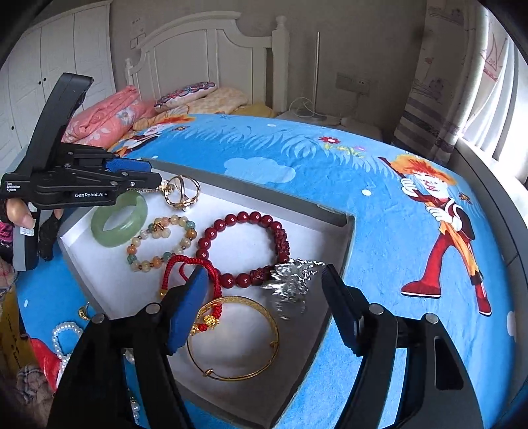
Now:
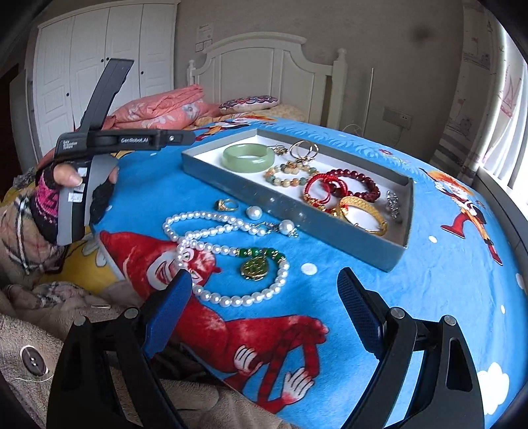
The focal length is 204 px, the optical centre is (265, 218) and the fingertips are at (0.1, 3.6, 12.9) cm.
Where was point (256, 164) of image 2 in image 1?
[122, 231]
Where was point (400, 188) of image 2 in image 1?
[334, 229]
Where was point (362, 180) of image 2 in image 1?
[268, 226]
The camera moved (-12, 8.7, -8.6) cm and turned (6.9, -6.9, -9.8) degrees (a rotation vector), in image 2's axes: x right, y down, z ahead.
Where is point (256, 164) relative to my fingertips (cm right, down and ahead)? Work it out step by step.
Match in image 1: (122, 231)
Lens distortion: too large to triangulate
Depth ≈ 26.6 cm
Right of the camera ≈ -1.2 cm
Down from the camera ≈ -7.2 cm
From the fingertips = (right, down, depth) - fingertips = (-1.2, -7.2, 26.6) - (0.1, 3.6, 12.9) = (-1.3, -10.8, 13.7) cm
Is that point where the fingertips would close? no
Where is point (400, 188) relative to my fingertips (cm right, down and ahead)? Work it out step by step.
Match in image 1: (334, 229)
Lens distortion: too large to triangulate
Depth ≈ 24.9 cm
Right of the camera ≈ 19.8 cm
Down from the camera ≈ -4.4 cm
From the fingertips = (right, down, depth) - fingertips = (19.8, -4.4, 24.9) - (0.1, 3.6, 12.9) = (19.7, -8.0, 12.0) cm
Is that point where the fingertips would close? no
